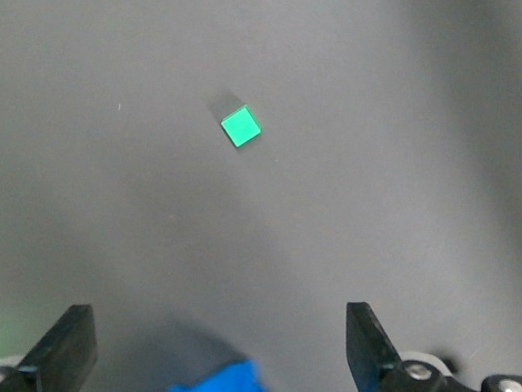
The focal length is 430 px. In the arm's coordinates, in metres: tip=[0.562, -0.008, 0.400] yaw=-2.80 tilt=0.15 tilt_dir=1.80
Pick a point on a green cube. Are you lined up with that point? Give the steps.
Green cube: pixel (241, 128)
Going straight down, the gripper lands at: (246, 143)
Gap right in the picture: about -0.005 m
Gap up in the picture: about 0.021 m
Picture right, in the arm's axes = (cos(yaw), sin(yaw)) = (cos(-2.80), sin(-2.80)) = (-0.942, -0.335)
Picture up, in the arm's axes = (-sin(yaw), cos(yaw)) = (0.335, -0.942)
Move = gap right * picture right + gap up * picture up = -0.005 * (-0.942, -0.335) + 0.021 * (0.335, -0.942) = (0.012, -0.018) m
New position = tip + move = (0.562, -0.008) + (0.012, -0.018) = (0.574, -0.026) m
Distance to move = sqrt(0.012^2 + (-0.018)^2) = 0.022 m
Lined up (within 0.02 m)? 0.022 >= 0.02, so no
